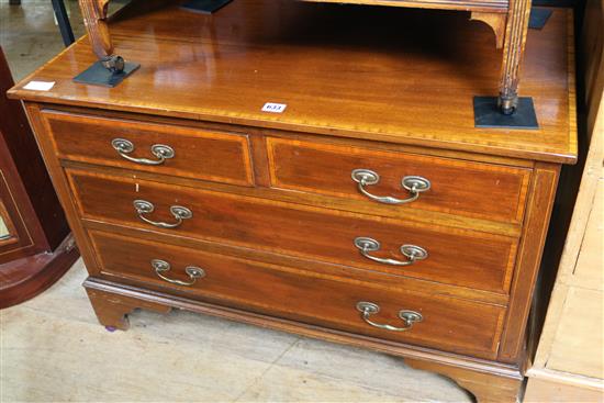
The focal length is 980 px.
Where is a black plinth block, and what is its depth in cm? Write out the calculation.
Location: (104, 75)
Edges: (74, 79), (140, 66)
Apparent size = sqrt((140 - 74)^2 + (79 - 66)^2) = 67 px
Physical size ≈ 12.0 cm
Distance from the camera = focal length * physical size / apparent size = 980 * 12.0 / 67 = 175.5 cm
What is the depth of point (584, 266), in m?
1.652
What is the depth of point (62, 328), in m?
2.135
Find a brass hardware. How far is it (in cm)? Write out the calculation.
Location: (406, 183)
Edges: (353, 179), (428, 189)
Apparent size = sqrt((428 - 353)^2 + (189 - 179)^2) = 76 px
Physical size ≈ 12.5 cm
Distance from the camera = focal length * physical size / apparent size = 980 * 12.5 / 76 = 161.2 cm
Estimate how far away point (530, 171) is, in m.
1.531
